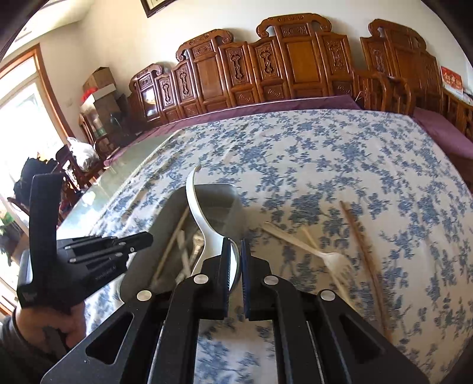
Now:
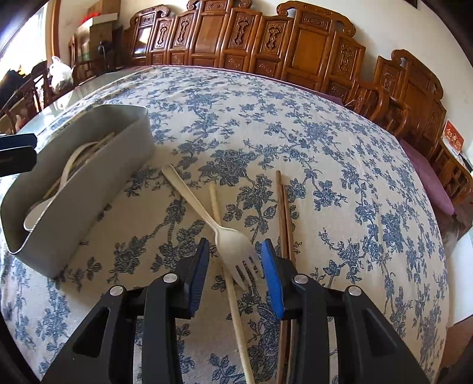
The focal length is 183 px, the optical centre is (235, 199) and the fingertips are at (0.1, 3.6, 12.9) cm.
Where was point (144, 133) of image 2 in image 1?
[239, 204]
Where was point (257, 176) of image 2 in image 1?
[329, 210]
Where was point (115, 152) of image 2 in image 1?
[233, 226]
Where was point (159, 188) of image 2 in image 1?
[268, 241]
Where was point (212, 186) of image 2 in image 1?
[304, 229]
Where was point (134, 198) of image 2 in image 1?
[253, 254]
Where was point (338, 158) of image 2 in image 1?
[374, 169]
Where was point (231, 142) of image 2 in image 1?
[299, 189]
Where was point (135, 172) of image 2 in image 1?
[241, 235]
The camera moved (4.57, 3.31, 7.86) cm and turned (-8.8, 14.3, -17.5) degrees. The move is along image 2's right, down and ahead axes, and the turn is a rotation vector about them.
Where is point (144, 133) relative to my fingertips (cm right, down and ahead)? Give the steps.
Match in image 1: (239, 204)
Lens distortion: too large to triangulate
Estimated depth ~ 16.8 cm
Right of the camera ~ -9.7 cm
Down from the camera ~ -7.0 cm
From the fingertips = (right, down, depth) - fingertips = (-9.7, -7.0, 16.8) - (0.1, 3.6, 12.9) = (-9.8, -10.6, 3.9) cm
Is that point where the fingertips would close? no
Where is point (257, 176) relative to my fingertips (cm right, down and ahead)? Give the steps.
Match in image 1: (329, 210)
Lens distortion: too large to triangulate
Estimated depth ~ 19.5 cm
Right of the camera = (x - centre x) * depth / focal length = (257 - 235) * 19.5 / 183 = 2.3 cm
Down from the camera = (y - centre y) * depth / focal length = (176 - 199) * 19.5 / 183 = -2.5 cm
From the fingertips = (right, down, depth) - fingertips = (2.3, -2.5, 19.5) - (0.1, 3.6, 12.9) = (2.2, -6.1, 6.6) cm
Is that point where the fingertips would close? no
